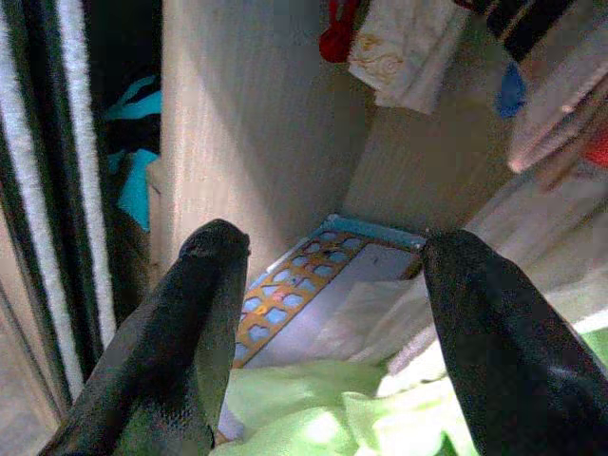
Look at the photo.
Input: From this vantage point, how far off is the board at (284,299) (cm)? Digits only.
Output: 56.5
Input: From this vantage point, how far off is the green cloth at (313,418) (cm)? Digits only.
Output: 29.0
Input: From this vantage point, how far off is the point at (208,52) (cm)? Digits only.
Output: 33.6
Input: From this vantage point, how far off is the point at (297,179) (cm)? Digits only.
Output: 54.9
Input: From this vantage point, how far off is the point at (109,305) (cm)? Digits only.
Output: 34.1
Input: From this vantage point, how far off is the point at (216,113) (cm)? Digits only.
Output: 38.0
